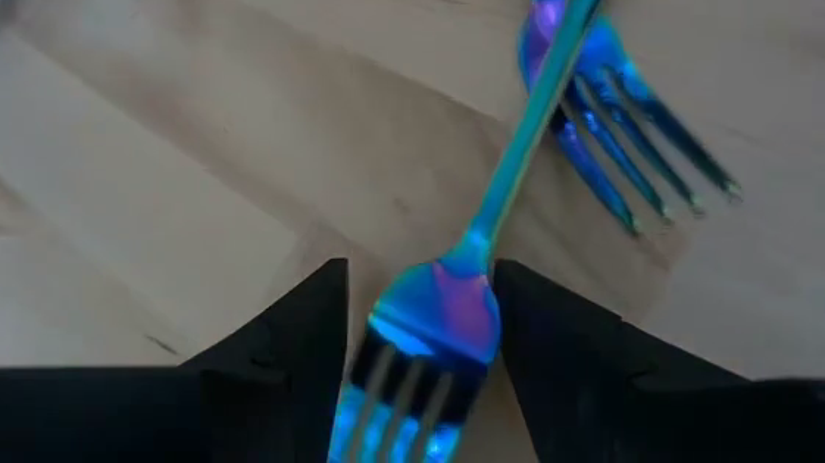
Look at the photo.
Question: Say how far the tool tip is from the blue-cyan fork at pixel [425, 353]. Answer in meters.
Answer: 0.021

